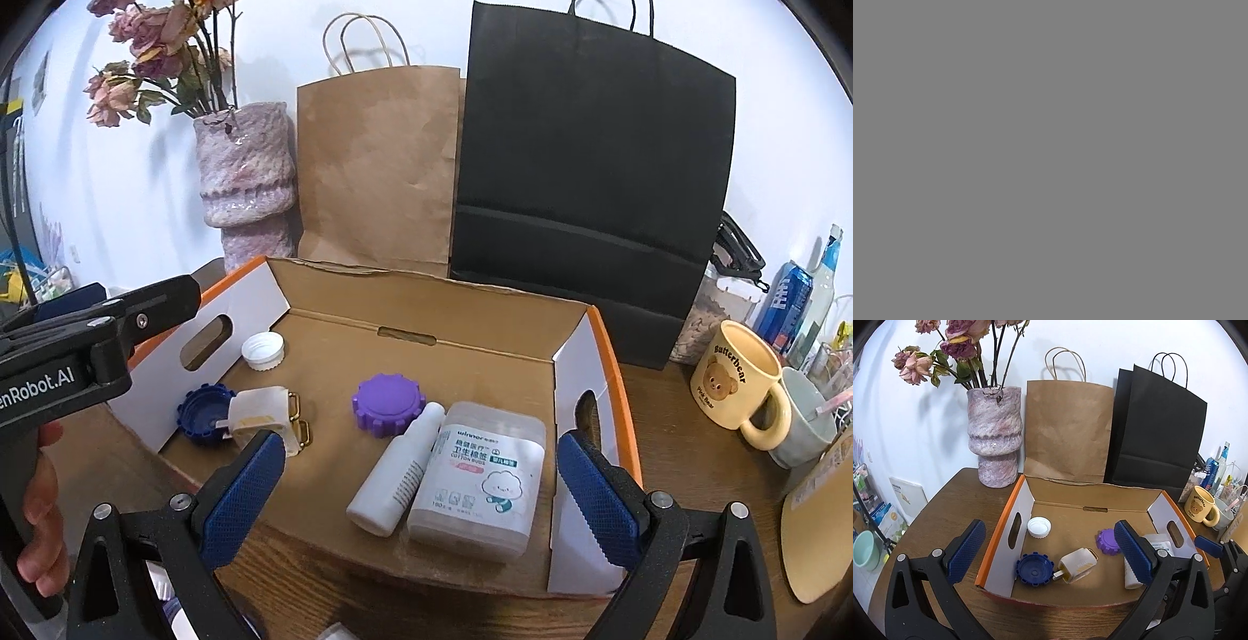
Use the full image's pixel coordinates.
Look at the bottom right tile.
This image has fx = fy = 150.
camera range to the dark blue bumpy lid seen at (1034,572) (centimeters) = 18.5
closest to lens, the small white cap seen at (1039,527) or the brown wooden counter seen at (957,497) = small white cap
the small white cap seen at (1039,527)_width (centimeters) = 4.1
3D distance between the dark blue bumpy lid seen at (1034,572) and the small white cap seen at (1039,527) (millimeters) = 83
